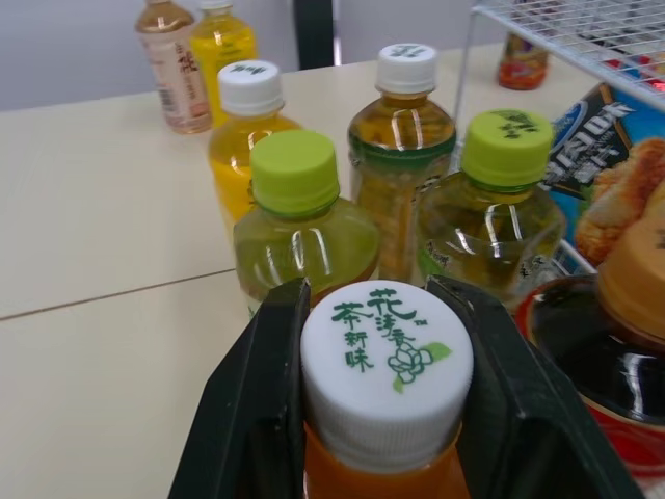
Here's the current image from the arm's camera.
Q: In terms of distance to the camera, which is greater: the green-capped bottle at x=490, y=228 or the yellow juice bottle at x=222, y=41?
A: The yellow juice bottle.
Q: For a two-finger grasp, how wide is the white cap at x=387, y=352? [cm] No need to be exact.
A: About 3 centimeters.
